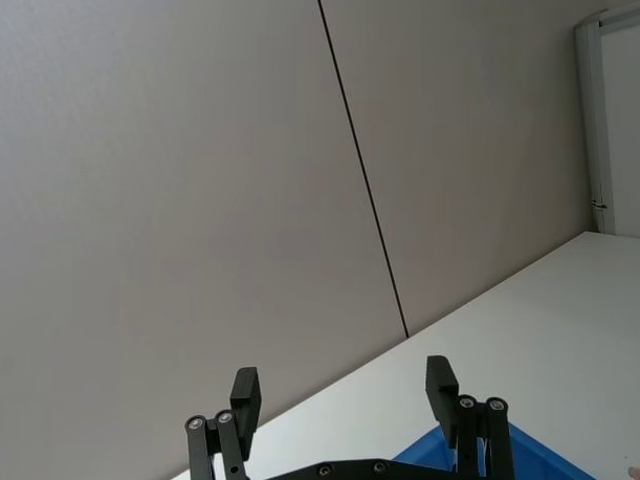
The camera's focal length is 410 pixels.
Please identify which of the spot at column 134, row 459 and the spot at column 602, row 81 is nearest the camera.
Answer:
the spot at column 134, row 459
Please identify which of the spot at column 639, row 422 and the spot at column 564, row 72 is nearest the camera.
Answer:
the spot at column 639, row 422
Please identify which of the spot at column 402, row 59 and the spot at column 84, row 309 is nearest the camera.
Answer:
the spot at column 84, row 309
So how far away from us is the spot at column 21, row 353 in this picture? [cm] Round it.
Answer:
40 cm
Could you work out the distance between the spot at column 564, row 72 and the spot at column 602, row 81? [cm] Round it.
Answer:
6 cm
